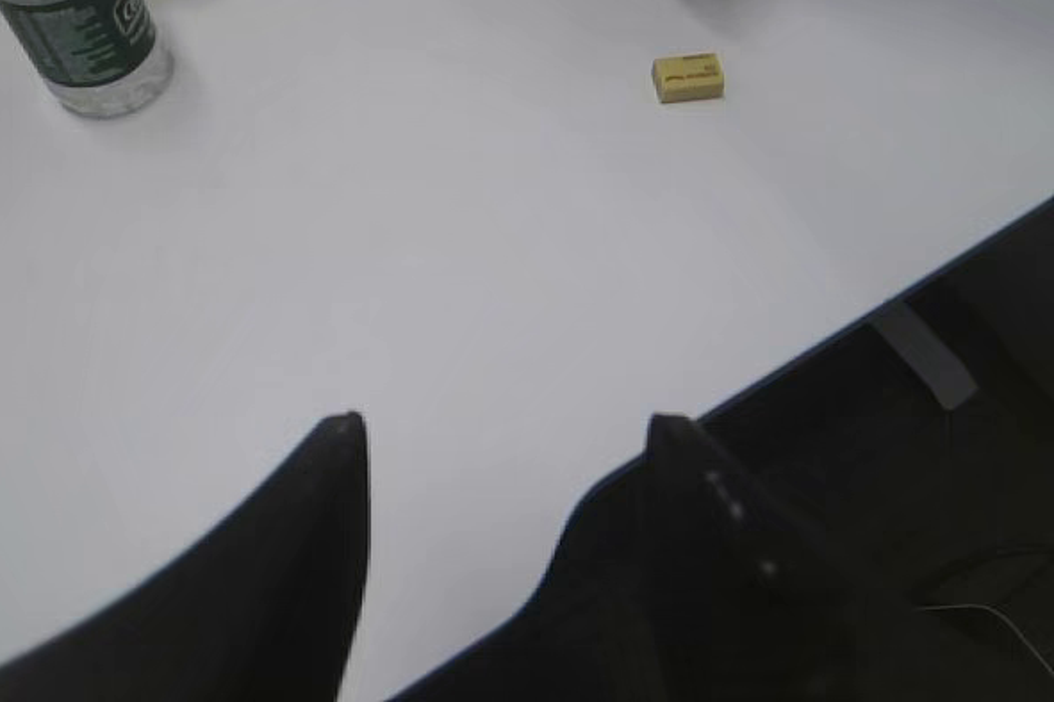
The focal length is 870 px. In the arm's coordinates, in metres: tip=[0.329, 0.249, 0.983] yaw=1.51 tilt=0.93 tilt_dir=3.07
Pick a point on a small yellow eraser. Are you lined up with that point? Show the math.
Small yellow eraser: at (691, 77)
Going straight down, the gripper lands at: (485, 682)
Offset right in the image ~ 0.101 m
Offset up in the image ~ 0.272 m
Image right, in the arm's axes = (cos(yaw), sin(yaw)) = (cos(1.51), sin(1.51)) = (0.061, 0.998)
Image up, in the arm's axes = (-sin(yaw), cos(yaw)) = (-0.998, 0.061)
Move = offset right * image right + offset up * image up = 0.101 * (0.061, 0.998) + 0.272 * (-0.998, 0.061) = (-0.265, 0.117) m
Goal = tip + move = (0.329, 0.249) + (-0.265, 0.117) = (0.064, 0.366) m
Length of the move = sqrt((-0.265)**2 + 0.117**2) = 0.290 m
Lined up (within 0.02 m)? 0.290 >= 0.02, so no
